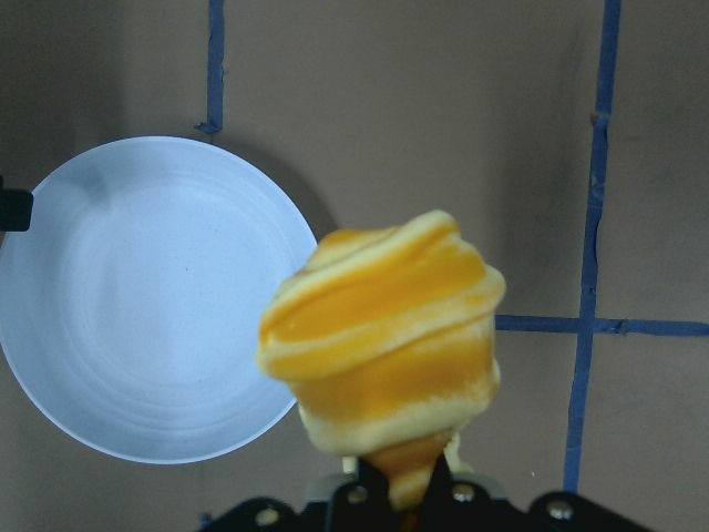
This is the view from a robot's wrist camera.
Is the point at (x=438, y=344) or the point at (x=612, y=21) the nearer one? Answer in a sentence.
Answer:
From the camera's viewpoint, the closer of the point at (x=438, y=344) and the point at (x=612, y=21) is the point at (x=438, y=344).
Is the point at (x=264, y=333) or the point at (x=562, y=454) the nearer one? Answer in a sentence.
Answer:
From the camera's viewpoint, the closer of the point at (x=264, y=333) and the point at (x=562, y=454) is the point at (x=264, y=333).
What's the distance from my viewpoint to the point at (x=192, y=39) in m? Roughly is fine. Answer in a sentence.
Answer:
The point at (x=192, y=39) appears at a camera distance of 0.32 m.
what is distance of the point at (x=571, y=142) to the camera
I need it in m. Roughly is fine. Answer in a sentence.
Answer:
The range from the camera to the point at (x=571, y=142) is 0.32 m.
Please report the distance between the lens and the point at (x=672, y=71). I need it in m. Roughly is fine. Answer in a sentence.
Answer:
From the viewpoint of this photo, the point at (x=672, y=71) is 0.32 m away.
